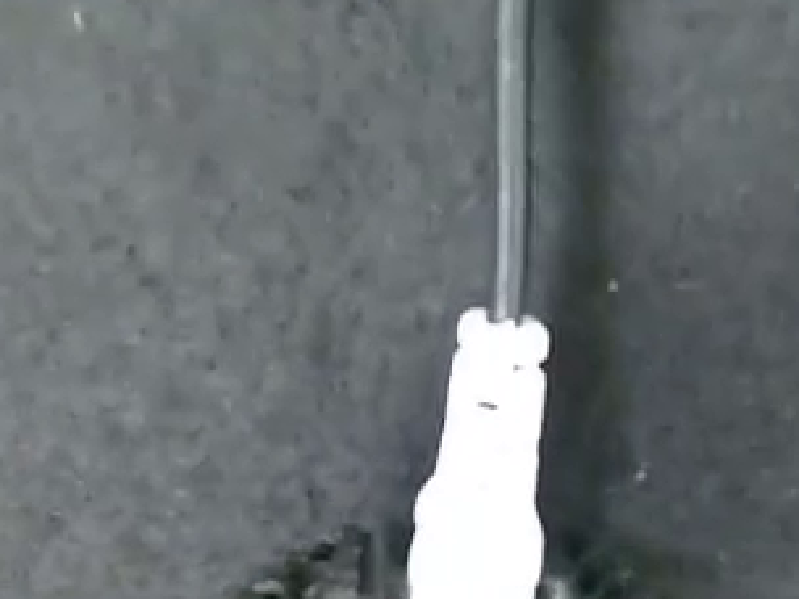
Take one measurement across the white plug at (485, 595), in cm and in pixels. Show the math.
Real size ≈ 1.2 cm
Edges: (408, 593), (534, 597)
Apparent size = √((534 − 408)² + (597 − 593)²) = 126 px
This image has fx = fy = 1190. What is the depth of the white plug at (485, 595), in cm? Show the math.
Depth = focal length × real size / apparent size = 1190 × 1.2 / 126 = 11.3 cm
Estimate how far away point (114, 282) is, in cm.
11.6
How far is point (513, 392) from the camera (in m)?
0.111
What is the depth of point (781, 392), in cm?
11.6
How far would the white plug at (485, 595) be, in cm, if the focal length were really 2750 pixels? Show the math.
Depth = focal length × real size / apparent size = 2750 × 1.2 / 126 = 26.2 cm
